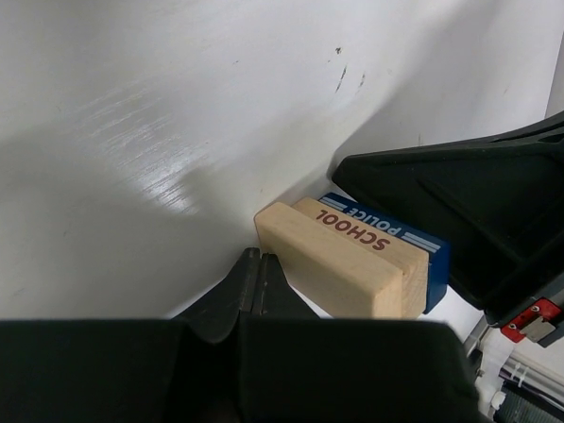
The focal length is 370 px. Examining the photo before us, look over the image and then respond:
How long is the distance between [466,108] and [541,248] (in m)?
0.14

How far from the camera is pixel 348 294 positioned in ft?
0.39

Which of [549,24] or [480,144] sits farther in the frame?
[549,24]

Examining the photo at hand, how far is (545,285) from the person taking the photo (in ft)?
0.41

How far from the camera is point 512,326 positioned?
134 millimetres

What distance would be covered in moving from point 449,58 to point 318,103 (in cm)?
10.8

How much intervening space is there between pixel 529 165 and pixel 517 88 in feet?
0.68

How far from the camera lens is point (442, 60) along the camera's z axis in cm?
20.6

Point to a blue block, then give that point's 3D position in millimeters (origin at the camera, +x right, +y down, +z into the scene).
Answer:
[437, 269], at (56, 21, 133)

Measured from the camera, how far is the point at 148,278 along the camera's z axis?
122 mm

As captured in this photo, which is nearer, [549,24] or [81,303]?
[81,303]

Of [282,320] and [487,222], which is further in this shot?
[487,222]

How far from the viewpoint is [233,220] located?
0.14m

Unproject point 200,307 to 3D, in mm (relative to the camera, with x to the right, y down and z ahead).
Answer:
(-19, 23, 88)

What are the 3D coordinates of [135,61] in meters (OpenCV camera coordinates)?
(-0.039, -0.040, 0.098)

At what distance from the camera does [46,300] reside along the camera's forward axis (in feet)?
0.33

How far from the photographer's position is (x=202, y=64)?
11.1 cm

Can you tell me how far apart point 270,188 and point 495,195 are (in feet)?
0.28
